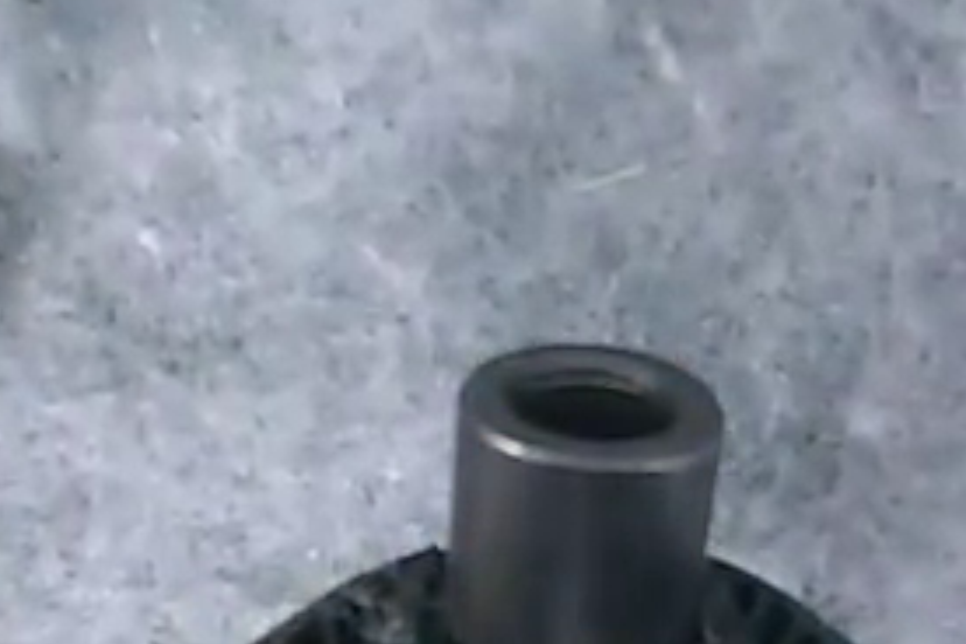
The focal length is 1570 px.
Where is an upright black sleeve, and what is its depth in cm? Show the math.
Position in the image: (582, 505)
Edges: (441, 599), (702, 621)
Size in pixels = √((702 - 441)² + (621 - 599)²) = 262 px
Real size ≈ 1.9 cm
Depth = focal length × real size / size in pixels = 1570 × 1.9 / 262 = 11.4 cm
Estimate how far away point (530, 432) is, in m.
0.106
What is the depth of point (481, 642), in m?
0.112
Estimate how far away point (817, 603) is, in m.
0.143
